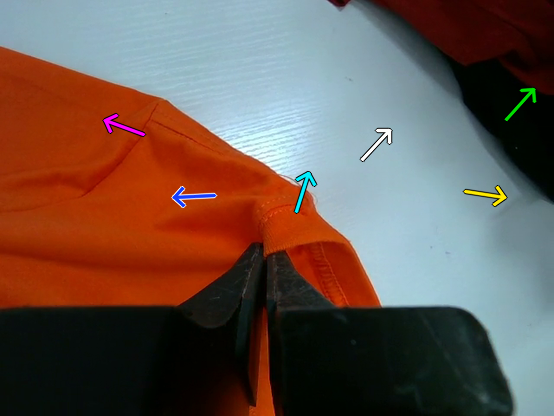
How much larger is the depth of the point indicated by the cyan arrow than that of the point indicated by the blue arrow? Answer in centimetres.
About 4.1 centimetres

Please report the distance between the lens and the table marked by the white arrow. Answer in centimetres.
About 26.5 centimetres

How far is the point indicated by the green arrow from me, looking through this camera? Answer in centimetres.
About 26.4 centimetres

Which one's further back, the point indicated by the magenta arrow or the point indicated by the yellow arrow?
The point indicated by the yellow arrow

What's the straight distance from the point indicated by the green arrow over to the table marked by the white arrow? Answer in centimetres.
About 11.8 centimetres

